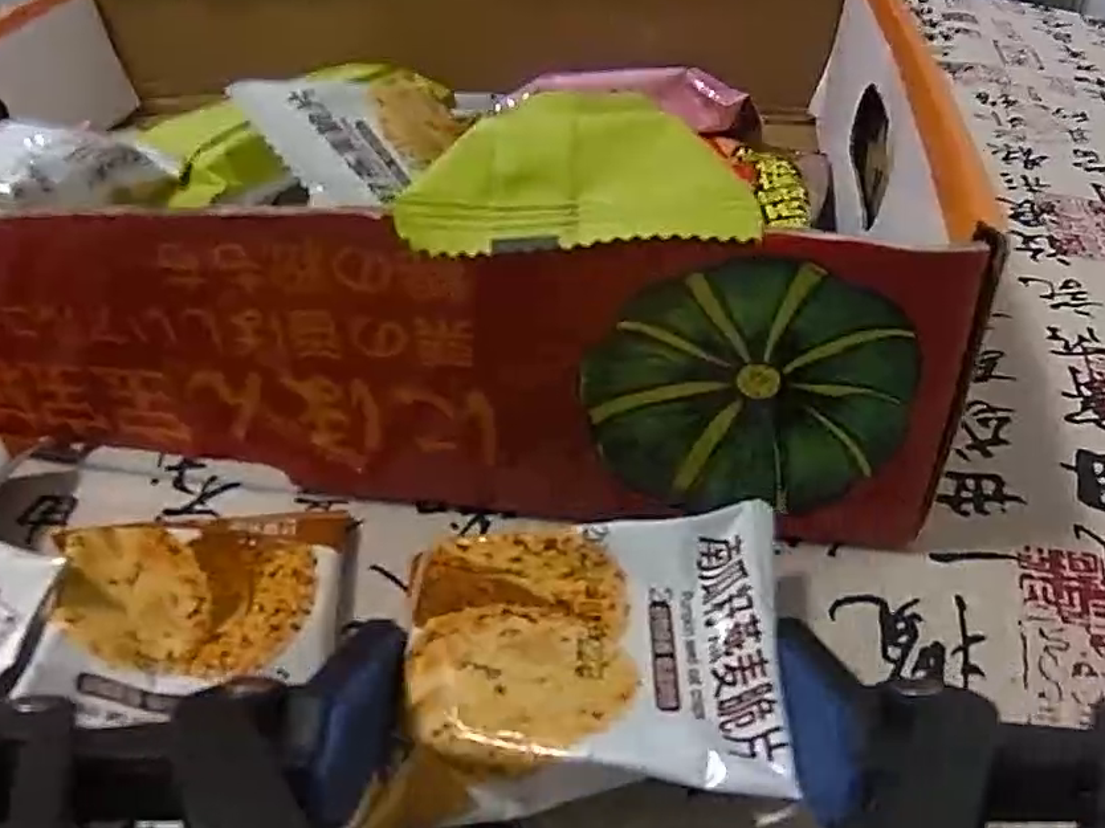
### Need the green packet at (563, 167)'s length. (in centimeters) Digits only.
5.0

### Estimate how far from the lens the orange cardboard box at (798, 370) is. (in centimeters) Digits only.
16.5

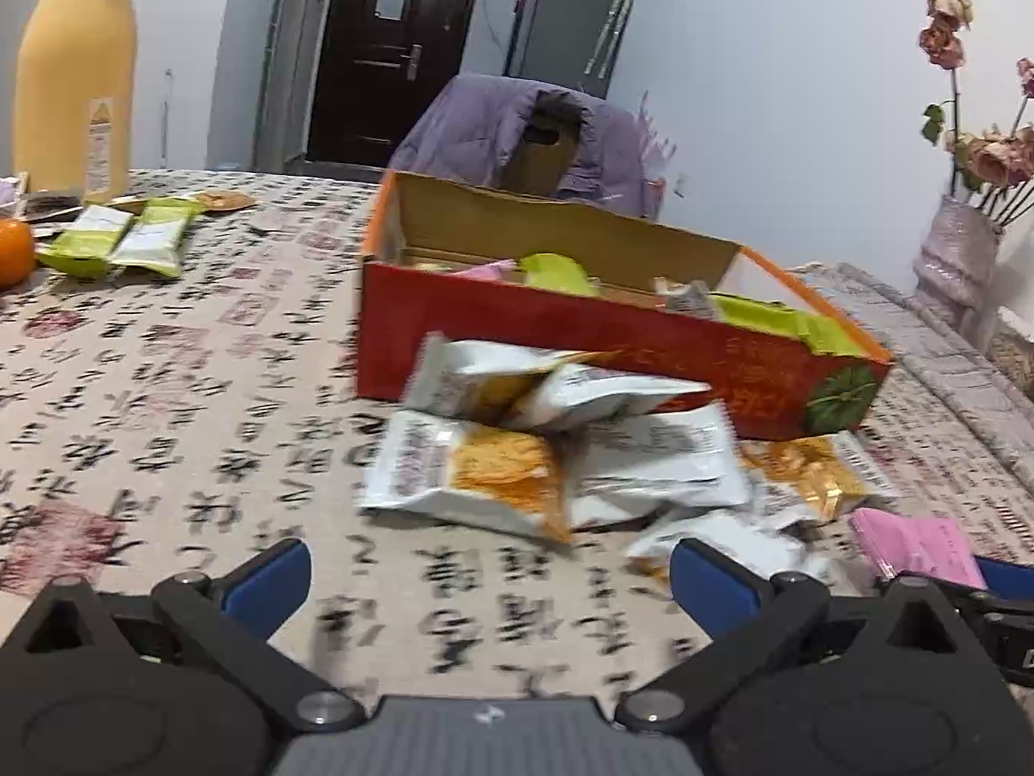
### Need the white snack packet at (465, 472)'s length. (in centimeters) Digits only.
7.5

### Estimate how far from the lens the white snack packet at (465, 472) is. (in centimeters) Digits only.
22.4

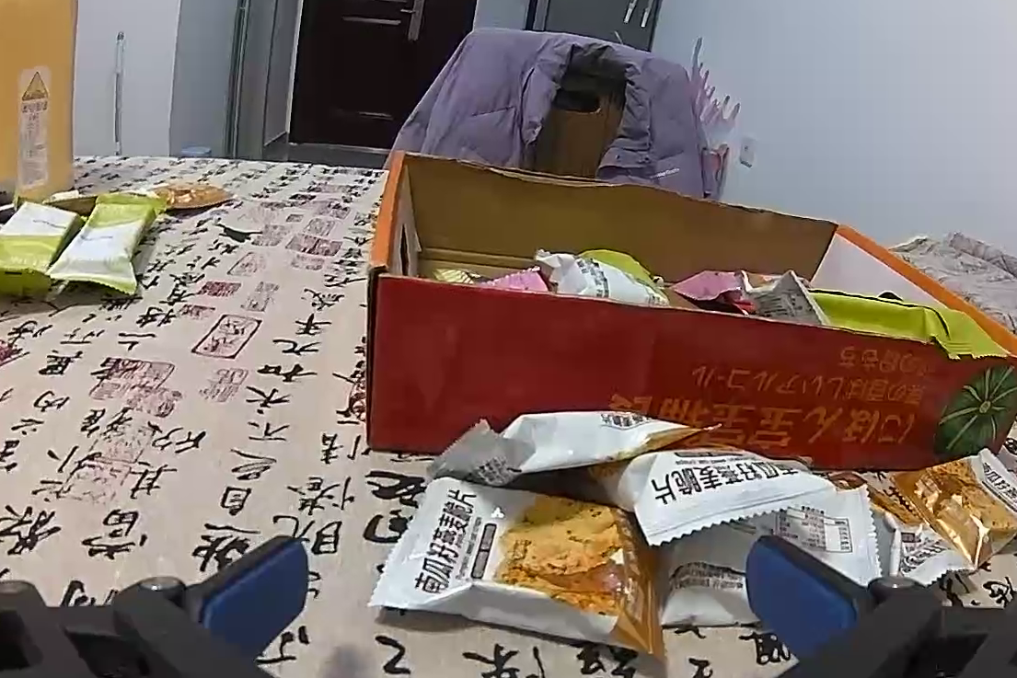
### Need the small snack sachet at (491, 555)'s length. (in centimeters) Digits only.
7.8

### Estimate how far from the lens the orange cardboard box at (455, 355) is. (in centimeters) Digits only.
23.6

